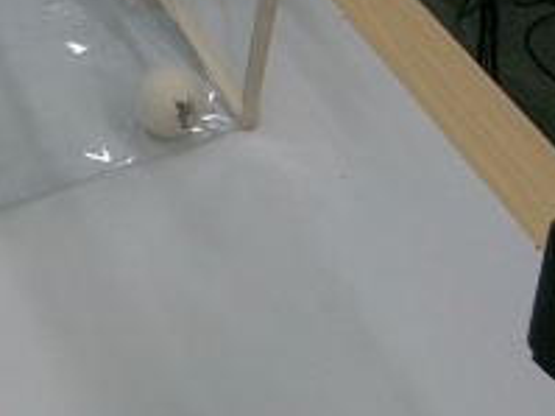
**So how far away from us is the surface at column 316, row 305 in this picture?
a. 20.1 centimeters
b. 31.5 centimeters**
b

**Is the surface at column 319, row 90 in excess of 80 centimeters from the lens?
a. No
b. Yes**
a

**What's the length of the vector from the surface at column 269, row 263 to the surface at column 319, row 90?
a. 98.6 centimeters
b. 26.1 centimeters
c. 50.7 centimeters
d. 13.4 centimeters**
d

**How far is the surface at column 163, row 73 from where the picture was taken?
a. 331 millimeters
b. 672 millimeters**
a

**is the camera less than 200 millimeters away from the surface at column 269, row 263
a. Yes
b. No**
b

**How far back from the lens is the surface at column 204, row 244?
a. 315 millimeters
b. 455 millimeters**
a

